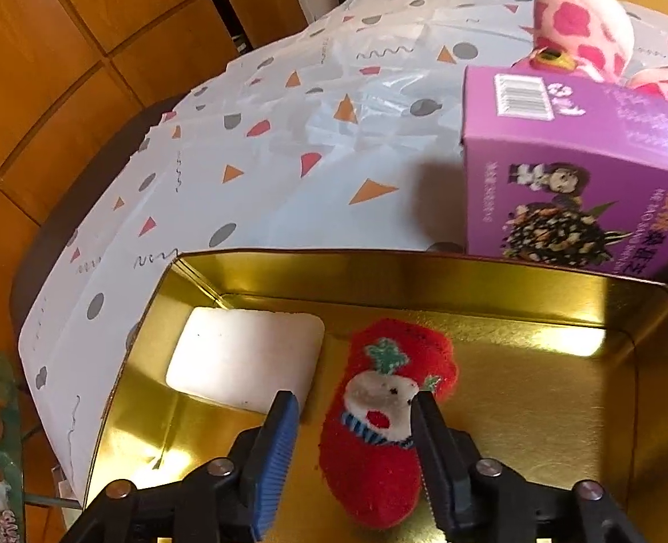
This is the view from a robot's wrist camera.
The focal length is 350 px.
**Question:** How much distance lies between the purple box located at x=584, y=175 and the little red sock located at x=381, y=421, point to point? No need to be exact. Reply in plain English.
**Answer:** ~122 mm

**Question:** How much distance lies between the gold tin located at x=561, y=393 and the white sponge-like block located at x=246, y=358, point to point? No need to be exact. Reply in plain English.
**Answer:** ~167 mm

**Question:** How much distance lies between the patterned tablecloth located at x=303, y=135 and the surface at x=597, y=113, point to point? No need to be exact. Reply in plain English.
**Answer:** ~261 mm

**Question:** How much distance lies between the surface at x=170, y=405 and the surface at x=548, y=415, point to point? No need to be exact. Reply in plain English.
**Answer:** ~223 mm

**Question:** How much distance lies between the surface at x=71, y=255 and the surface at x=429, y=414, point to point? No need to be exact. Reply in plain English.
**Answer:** ~519 mm

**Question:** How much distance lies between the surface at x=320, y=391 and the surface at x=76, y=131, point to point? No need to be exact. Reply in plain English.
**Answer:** ~853 mm

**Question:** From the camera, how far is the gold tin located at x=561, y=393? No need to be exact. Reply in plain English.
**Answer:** About 139 mm from the camera.

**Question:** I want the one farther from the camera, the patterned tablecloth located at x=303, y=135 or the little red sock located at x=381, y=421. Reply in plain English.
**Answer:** Probably the patterned tablecloth.

